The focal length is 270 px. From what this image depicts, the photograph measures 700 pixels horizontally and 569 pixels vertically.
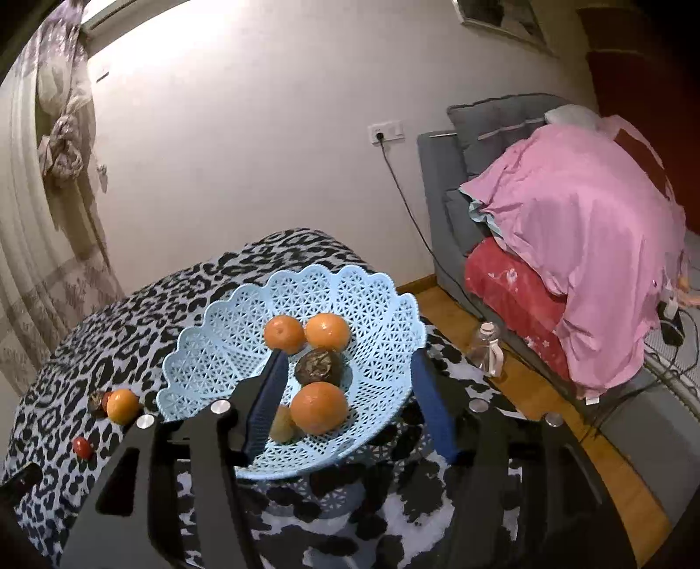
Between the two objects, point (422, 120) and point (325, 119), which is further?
point (422, 120)

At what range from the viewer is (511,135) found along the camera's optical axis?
1.017 m

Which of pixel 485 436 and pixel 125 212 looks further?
pixel 125 212

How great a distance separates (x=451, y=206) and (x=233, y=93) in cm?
112.6

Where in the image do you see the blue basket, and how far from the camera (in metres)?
(218, 350), 0.239 metres

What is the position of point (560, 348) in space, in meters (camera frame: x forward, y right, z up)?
(0.671, 0.711, -0.204)

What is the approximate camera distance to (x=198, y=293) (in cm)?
41.0

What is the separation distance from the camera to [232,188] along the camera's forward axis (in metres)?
1.064

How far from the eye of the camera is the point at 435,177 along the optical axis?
1.192 metres

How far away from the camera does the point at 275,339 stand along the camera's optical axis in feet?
0.774

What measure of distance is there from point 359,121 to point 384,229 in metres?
0.558

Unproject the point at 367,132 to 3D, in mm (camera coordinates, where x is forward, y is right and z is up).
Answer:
(1116, 97, 728)

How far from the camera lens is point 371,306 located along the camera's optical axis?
245 millimetres

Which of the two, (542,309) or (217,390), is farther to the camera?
(542,309)

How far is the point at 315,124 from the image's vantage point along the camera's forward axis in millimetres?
1045

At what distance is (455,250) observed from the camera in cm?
125.9

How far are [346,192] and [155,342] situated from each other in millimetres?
1085

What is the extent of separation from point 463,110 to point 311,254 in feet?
3.568
